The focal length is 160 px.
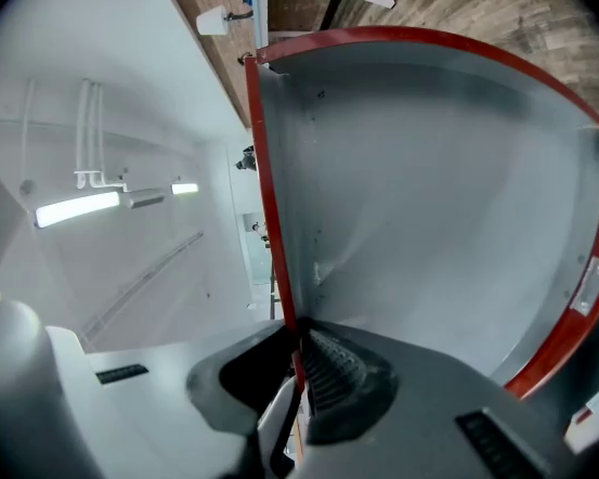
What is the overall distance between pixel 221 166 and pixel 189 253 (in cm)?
255.1

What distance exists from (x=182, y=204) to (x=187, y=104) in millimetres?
2493

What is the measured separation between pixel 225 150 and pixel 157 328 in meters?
4.57

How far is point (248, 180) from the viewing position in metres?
4.57

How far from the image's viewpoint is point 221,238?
16.353ft

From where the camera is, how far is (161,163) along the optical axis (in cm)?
261.3

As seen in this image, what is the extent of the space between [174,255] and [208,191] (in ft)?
6.92

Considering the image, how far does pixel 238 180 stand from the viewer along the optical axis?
4.52m

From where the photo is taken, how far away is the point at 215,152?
13.049ft

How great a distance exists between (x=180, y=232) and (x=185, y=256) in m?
0.62

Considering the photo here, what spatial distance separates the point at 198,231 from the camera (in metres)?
4.49

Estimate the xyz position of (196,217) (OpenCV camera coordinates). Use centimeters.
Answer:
(-308.8, -67.2, 444.3)

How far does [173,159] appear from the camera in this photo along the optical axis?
3015 millimetres

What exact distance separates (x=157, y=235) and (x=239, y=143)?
3155mm

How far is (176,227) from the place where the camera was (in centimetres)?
343.9

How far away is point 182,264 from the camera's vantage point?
3.50m

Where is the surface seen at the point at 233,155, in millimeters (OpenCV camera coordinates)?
(-1856, -2372, 4157)

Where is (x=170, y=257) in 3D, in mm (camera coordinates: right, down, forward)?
(-2861, 394, 3087)
